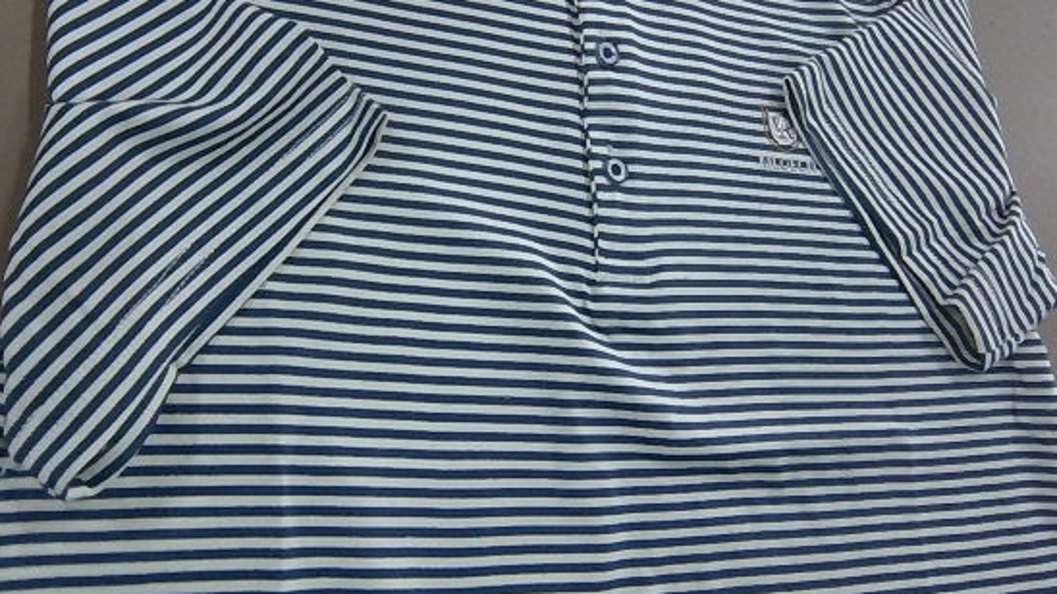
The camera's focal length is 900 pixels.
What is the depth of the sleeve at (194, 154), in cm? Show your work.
True size ≈ 10.5 cm
Edges: (41, 138), (357, 173)
Size in the image = √((357 − 41)² + (173 − 138)²) = 318 px
Depth = focal length × true size ÷ size in the image = 900 × 10.5 ÷ 318 = 29.7 cm
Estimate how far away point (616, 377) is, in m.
0.338
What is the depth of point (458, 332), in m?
0.323
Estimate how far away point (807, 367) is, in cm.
37.6
